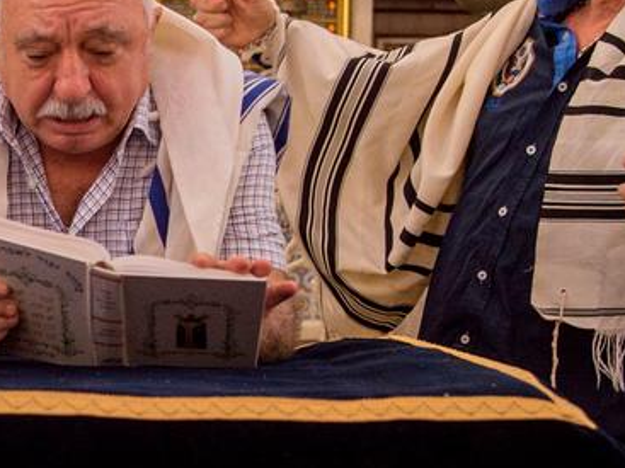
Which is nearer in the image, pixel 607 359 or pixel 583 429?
pixel 583 429

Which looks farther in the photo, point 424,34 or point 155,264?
point 424,34

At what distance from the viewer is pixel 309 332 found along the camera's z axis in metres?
5.25

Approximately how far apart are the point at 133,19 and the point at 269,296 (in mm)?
497

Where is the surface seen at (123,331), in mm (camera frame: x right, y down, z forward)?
(-266, 137, 1686)

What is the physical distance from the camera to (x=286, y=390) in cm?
149

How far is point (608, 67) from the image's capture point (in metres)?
2.34

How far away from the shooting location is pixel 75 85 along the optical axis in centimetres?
185

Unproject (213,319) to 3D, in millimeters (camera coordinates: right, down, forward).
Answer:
(-137, 118, 1663)

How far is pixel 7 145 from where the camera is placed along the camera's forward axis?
198 centimetres

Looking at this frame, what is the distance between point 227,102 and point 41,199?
359 millimetres

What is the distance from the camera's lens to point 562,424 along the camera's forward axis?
4.62 feet

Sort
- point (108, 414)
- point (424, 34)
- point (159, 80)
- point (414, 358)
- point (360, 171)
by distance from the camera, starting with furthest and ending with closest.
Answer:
point (424, 34)
point (360, 171)
point (159, 80)
point (414, 358)
point (108, 414)

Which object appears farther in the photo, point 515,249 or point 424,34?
point 424,34

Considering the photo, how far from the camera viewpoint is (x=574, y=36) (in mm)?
2472

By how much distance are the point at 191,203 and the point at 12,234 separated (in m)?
0.40

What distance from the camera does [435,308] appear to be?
8.03 feet

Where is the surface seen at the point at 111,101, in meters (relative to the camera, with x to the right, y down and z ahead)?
(-0.32, -0.21, 1.91)

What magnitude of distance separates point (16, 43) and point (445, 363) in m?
0.82

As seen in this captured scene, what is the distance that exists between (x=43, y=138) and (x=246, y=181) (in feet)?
1.18

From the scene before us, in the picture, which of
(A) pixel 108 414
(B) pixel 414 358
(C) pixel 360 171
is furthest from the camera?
(C) pixel 360 171

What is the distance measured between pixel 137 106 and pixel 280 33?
2.56 feet

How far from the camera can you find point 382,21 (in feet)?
21.2
